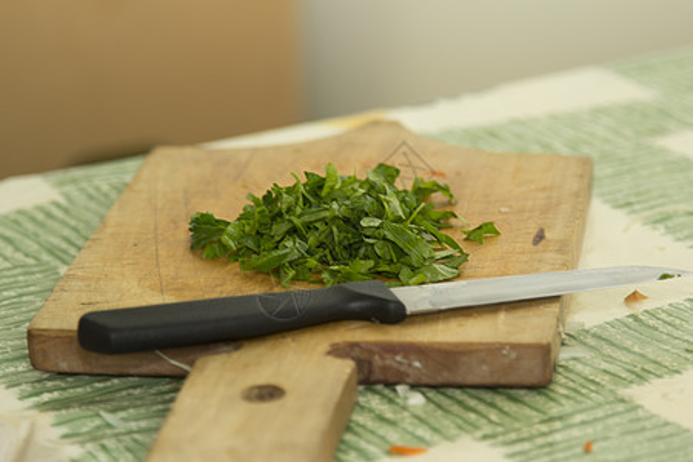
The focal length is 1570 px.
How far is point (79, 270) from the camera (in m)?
0.619
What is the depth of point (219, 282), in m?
0.609
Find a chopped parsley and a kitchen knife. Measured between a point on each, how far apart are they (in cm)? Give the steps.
Chopped parsley: at (341, 231), depth ≈ 61.6 cm
Kitchen knife: at (331, 308), depth ≈ 56.2 cm
Offset in the image plane ≈ 2.8 cm
Depth offset = 61.6 - 56.2 = 5.4 cm
Total distance = √(offset in the image plane² + depth offset²) = √(2.8² + 5.4²) = 6.1 cm
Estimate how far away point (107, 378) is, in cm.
57.9
